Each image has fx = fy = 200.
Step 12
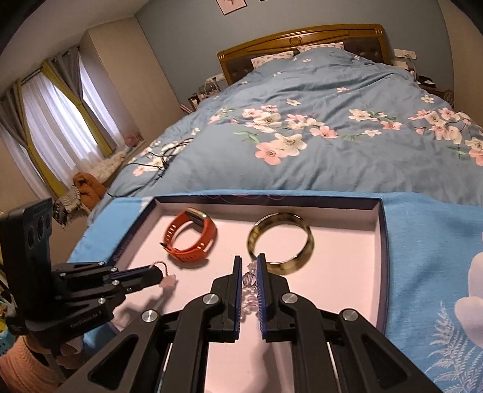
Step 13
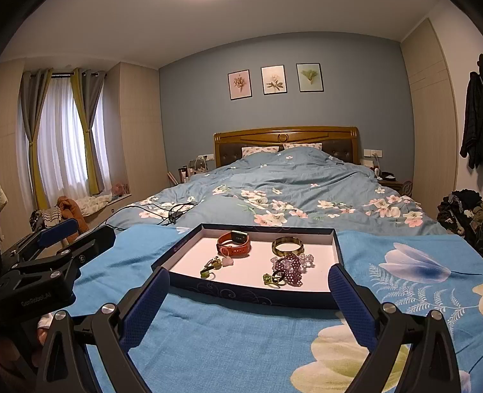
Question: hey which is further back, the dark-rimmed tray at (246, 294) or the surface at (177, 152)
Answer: I think the surface at (177, 152).

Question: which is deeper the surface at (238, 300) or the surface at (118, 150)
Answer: The more distant is the surface at (118, 150).

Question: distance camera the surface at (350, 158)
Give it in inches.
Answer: Somewhere near 79.2 in.

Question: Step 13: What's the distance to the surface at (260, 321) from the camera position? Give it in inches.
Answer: It's roughly 8.0 in from the lens.

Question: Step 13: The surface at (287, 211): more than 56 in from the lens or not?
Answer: No.

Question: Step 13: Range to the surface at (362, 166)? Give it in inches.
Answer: Depth: 58.4 in.

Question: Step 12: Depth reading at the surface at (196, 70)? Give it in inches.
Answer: Looks like 84.3 in.

